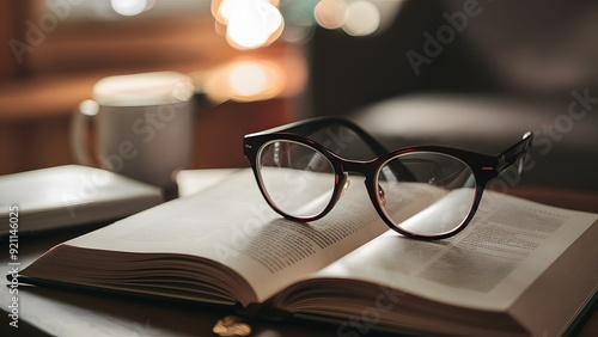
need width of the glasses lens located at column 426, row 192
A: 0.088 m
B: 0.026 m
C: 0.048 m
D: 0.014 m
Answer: C
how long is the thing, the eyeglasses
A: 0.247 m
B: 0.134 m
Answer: B
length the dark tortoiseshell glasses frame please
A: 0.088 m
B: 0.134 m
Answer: B
